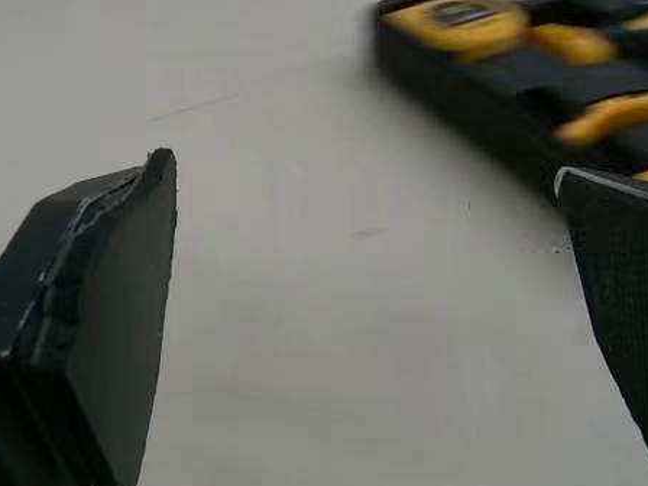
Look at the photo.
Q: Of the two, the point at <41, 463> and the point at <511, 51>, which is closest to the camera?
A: the point at <41, 463>
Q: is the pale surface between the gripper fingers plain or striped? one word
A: plain
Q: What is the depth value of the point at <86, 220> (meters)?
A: 0.067 m
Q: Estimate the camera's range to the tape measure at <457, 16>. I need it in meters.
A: 0.264 m
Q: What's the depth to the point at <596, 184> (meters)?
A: 0.086 m
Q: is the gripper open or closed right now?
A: the gripper is open, with a wide gap between its fingers.
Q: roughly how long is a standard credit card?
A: about 8.6 cm
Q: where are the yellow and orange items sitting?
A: they're sitting in the black case or tray at the top right.
